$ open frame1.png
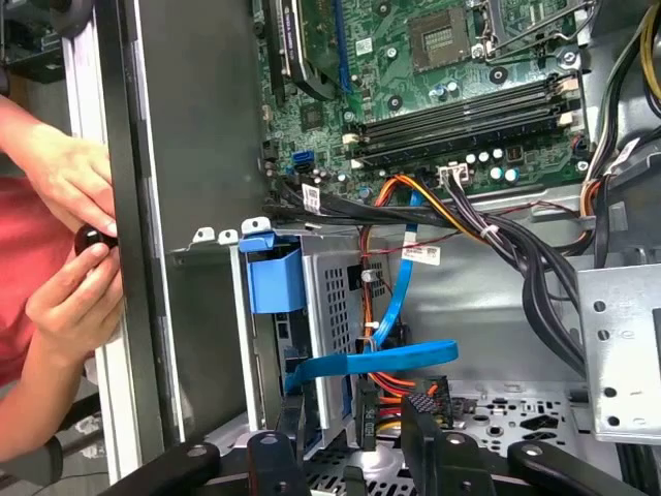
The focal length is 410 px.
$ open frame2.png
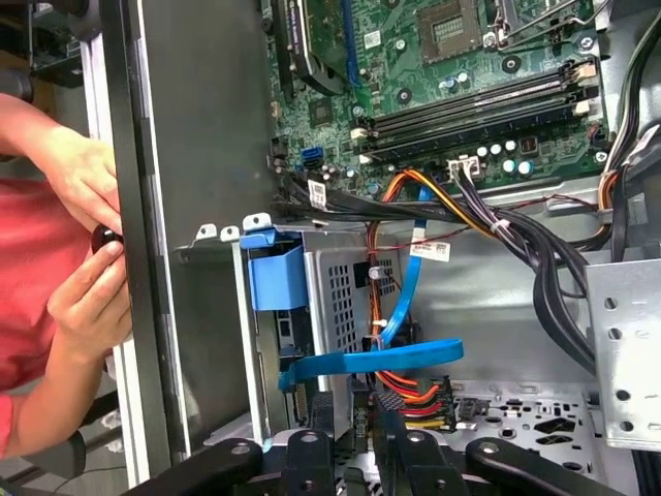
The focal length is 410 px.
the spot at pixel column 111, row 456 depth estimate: 170 cm.
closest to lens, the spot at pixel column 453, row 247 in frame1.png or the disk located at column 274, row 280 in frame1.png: The disk located at column 274, row 280 in frame1.png.
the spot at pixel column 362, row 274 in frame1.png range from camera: 27 cm.
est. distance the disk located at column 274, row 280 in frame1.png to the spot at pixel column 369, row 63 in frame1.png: 21 cm.
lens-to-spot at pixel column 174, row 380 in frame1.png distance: 22 cm.
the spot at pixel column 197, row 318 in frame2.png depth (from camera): 25 cm.
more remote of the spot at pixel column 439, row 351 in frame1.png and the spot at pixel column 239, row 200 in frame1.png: The spot at pixel column 239, row 200 in frame1.png.
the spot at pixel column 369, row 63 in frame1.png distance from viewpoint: 33 cm.
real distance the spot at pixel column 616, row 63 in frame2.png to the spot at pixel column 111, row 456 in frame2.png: 206 cm.
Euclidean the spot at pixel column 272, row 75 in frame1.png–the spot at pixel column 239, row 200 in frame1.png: 12 cm.
